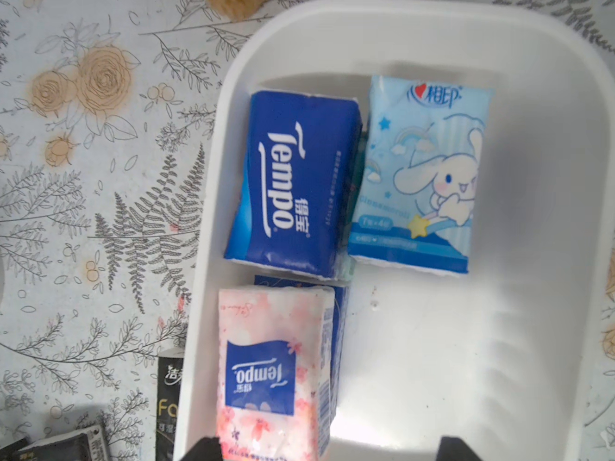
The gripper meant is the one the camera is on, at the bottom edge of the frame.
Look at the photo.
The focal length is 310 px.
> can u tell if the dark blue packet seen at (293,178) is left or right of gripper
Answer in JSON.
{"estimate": "left"}
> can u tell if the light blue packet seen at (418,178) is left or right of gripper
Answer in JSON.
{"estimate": "right"}
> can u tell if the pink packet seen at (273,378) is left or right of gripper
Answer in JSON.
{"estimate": "left"}
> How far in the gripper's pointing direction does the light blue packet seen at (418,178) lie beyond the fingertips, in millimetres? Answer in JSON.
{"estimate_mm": 68}
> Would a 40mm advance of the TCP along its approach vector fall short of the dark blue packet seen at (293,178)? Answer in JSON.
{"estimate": true}
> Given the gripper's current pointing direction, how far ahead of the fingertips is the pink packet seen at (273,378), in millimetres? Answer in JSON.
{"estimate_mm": 38}
